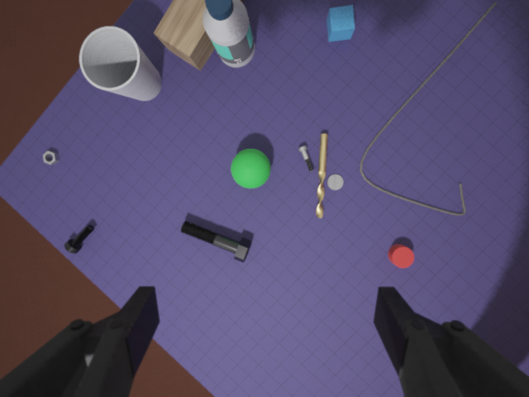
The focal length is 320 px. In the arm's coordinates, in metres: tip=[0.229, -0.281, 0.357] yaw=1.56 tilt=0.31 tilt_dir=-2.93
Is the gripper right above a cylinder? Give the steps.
Cylinder: pixel (401, 255)
Spot straight below the gripper: (281, 220)
Gap right in the image ≈ 0.173 m
Gap up in the image ≈ -0.046 m
Image right, in the arm's axes = (cos(yaw), sin(yaw)) = (cos(1.56), sin(1.56)) = (0.011, 1.000)
Image up, in the arm's axes = (-sin(yaw), cos(yaw)) = (-1.000, 0.011)
Move = gap right × image right + gap up × image up = 0.173 × (0.011, 1.000) + (-0.046) × (-1.000, 0.011) = (0.048, 0.172) m
Target = tip + move = (0.229, -0.281) + (0.048, 0.172) = (0.277, -0.109) m
Distance to move = √(0.048² + 0.172²) = 0.179 m
Lined up (within 0.02 m)? 0.179 ≥ 0.02, so no
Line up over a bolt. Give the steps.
Bolt: pixel (218, 240)
Spot straight below the gripper: (281, 220)
Gap right in the image ≈ -0.092 m
Gap up in the image ≈ -0.028 m
Image right, in the arm's axes = (cos(yaw), sin(yaw)) = (cos(1.56), sin(1.56)) = (0.011, 1.000)
Image up, in the arm's axes = (-sin(yaw), cos(yaw)) = (-1.000, 0.011)
Move = gap right × image right + gap up × image up = -0.092 × (0.011, 1.000) + (-0.028) × (-1.000, 0.011) = (0.027, -0.092) m
Target = tip + move = (0.229, -0.281) + (0.027, -0.092) = (0.256, -0.373) m
Distance to move = √(0.027² + (-0.092)²) = 0.096 m
Lined up already (within 0.02 m)? 0.096 ≥ 0.02, so no
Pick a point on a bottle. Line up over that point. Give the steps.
Bottle: pixel (229, 31)
Spot straight below the gripper: (281, 220)
Gap right in the image ≈ -0.062 m
Gap up in the image ≈ 0.239 m
Image right, in the arm's axes = (cos(yaw), sin(yaw)) = (cos(1.56), sin(1.56)) = (0.011, 1.000)
Image up, in the arm's axes = (-sin(yaw), cos(yaw)) = (-1.000, 0.011)
Move = gap right × image right + gap up × image up = -0.062 × (0.011, 1.000) + 0.239 × (-1.000, 0.011) = (-0.240, -0.059) m
Target = tip + move = (0.229, -0.281) + (-0.240, -0.059) = (-0.011, -0.340) m
Distance to move = √((-0.240)² + (-0.059)²) = 0.247 m
Lined up already (within 0.02 m)? 0.247 ≥ 0.02, so no
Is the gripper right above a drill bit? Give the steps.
Drill bit: pixel (321, 173)
Spot straight below the gripper: (281, 220)
Gap right in the image ≈ 0.060 m
Gap up in the image ≈ 0.073 m
Image right, in the arm's axes = (cos(yaw), sin(yaw)) = (cos(1.56), sin(1.56)) = (0.011, 1.000)
Image up, in the arm's axes = (-sin(yaw), cos(yaw)) = (-1.000, 0.011)
Move = gap right × image right + gap up × image up = 0.060 × (0.011, 1.000) + 0.073 × (-1.000, 0.011) = (-0.072, 0.061) m
Target = tip + move = (0.229, -0.281) + (-0.072, 0.061) = (0.157, -0.220) m
Distance to move = √((-0.072)² + 0.061²) = 0.094 m
Lined up (within 0.02 m)? 0.094 ≥ 0.02, so no
